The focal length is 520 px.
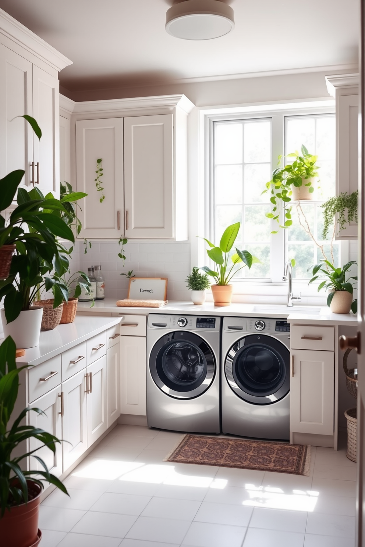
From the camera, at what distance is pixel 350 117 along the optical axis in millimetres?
3594

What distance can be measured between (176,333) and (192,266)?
0.77m

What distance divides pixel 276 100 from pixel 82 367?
8.46ft

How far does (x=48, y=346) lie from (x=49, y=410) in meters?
0.34

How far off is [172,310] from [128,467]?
115cm

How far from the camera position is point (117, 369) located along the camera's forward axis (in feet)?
12.9

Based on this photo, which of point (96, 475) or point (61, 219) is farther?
point (96, 475)

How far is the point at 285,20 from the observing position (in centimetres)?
313

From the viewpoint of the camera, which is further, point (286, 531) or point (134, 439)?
point (134, 439)

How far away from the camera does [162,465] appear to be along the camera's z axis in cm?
331

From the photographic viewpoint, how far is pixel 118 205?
414 centimetres

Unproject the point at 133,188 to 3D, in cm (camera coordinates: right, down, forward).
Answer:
(-39, -67, 410)

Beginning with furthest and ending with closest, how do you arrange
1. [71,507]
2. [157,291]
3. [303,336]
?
[157,291] → [303,336] → [71,507]

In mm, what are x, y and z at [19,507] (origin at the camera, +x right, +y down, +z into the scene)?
(-603, 866, 1918)

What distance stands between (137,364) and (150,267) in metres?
0.93

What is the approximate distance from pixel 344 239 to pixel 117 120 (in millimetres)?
1967

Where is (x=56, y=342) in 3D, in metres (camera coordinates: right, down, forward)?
(-0.72, 0.40, 2.97)

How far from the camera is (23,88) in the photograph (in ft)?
9.89

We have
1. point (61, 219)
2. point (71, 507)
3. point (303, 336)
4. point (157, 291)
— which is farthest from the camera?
point (157, 291)

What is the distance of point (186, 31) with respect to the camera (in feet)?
9.93

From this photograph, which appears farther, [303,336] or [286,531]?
[303,336]

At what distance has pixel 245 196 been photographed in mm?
4430

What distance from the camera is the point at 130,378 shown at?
3.97 m
